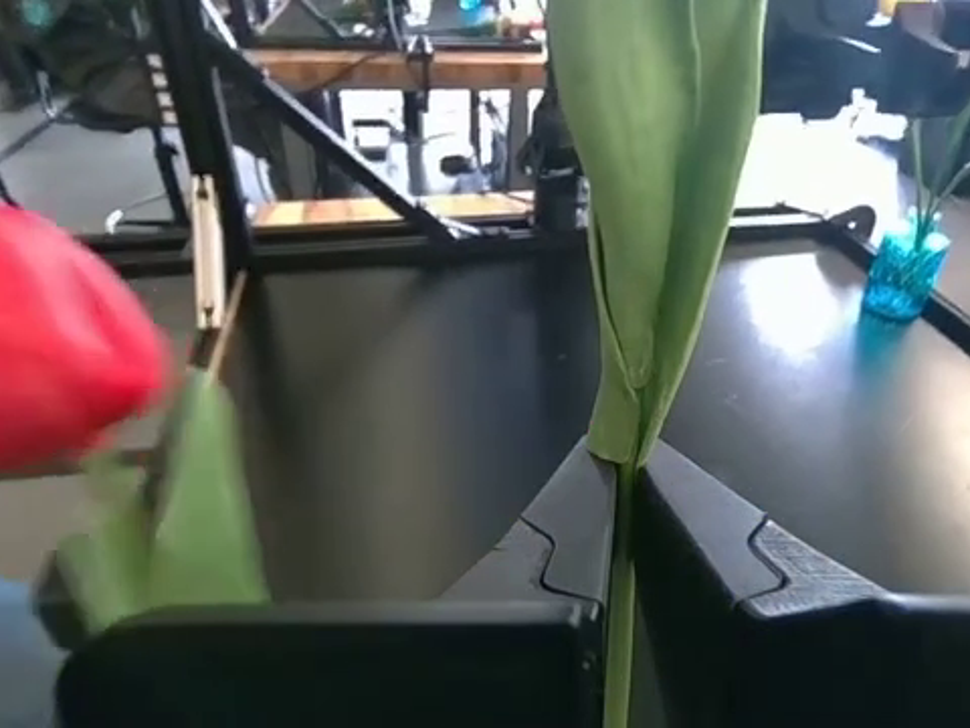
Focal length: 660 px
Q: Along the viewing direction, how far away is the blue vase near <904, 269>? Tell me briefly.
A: The depth of the blue vase near <904, 269> is 26.8 inches.
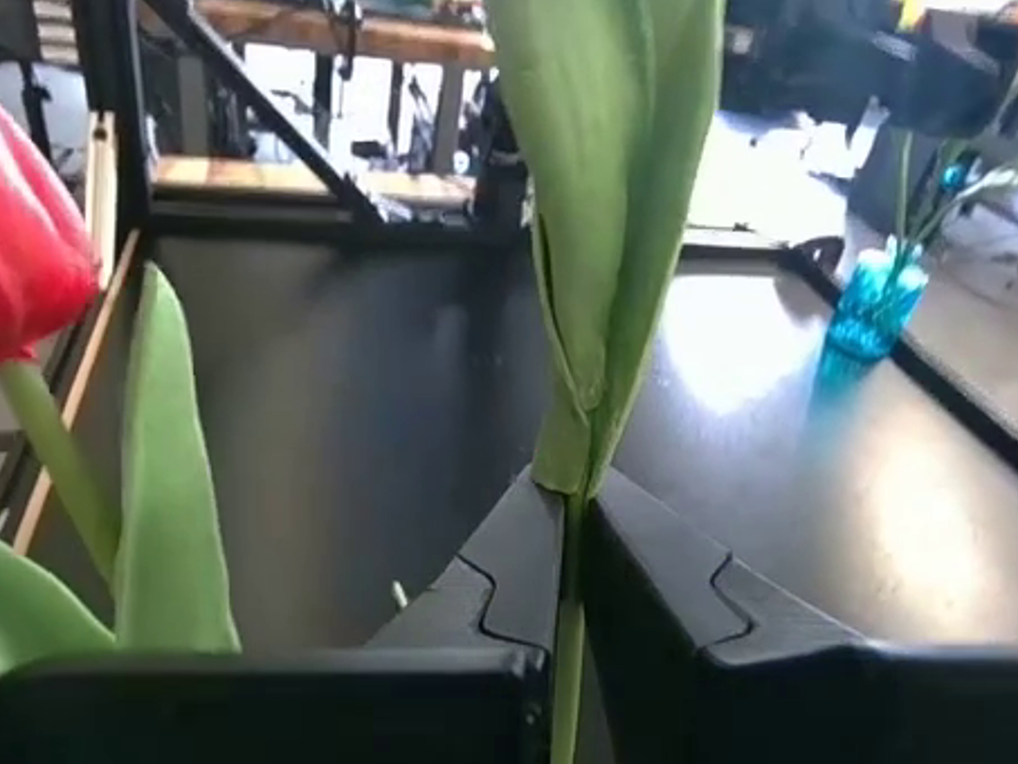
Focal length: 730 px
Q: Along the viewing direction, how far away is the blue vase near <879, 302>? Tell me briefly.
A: The depth of the blue vase near <879, 302> is 27.2 inches.
